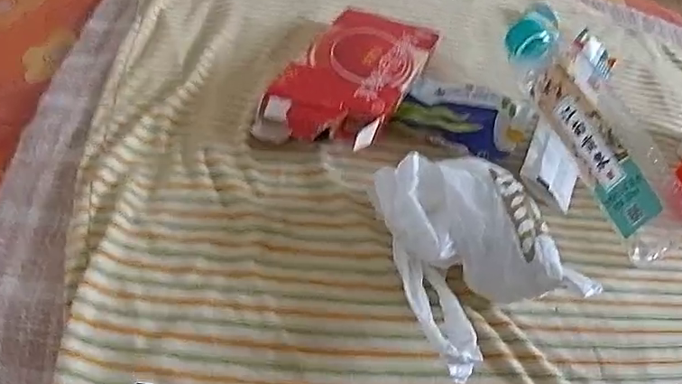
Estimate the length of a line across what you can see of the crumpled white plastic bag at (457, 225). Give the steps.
Actual span ≈ 8.9 cm
Edge pixels: (411, 153), (508, 304)
Span in pixels = √((508 - 411)² + (304 - 153)²) = 179 px
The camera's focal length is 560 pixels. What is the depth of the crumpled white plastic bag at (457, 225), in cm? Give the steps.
Distance from the camera = focal length × actual span / span in pixels = 560 × 8.9 / 179 = 27.8 cm
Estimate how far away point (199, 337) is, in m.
0.25
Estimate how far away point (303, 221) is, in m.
0.30
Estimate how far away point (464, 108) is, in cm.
35.0
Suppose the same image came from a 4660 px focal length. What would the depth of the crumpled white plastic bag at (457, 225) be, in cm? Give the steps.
Distance from the camera = focal length × actual span / span in pixels = 4660 × 8.9 / 179 = 231.7 cm
